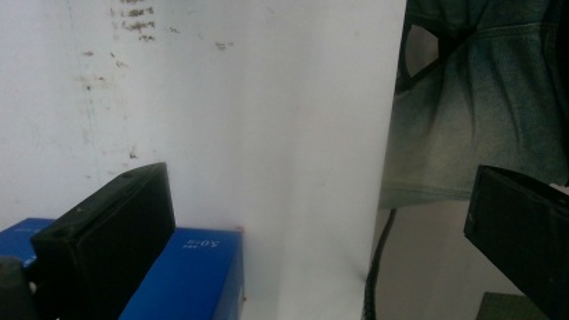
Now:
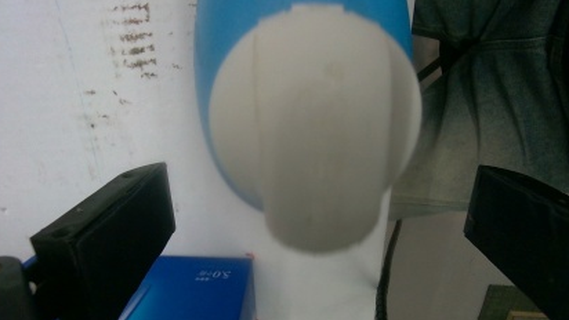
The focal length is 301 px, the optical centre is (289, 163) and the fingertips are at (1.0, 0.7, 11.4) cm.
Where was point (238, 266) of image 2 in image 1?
[227, 238]
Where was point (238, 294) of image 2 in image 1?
[223, 268]
